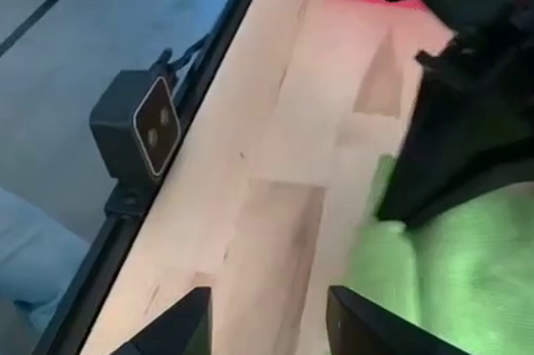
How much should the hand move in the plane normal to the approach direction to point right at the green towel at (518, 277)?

Move 115 mm to the right and 30 mm down.

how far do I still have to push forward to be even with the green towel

About 74 mm along the axis.

